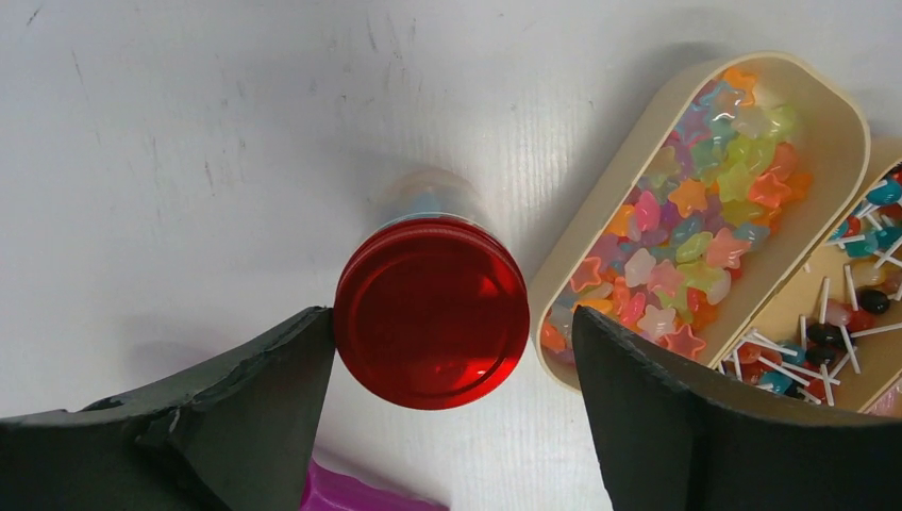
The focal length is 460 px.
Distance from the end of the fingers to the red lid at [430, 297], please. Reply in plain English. The gap from the gripper tips to the red lid at [430, 297] is around 0.6in.
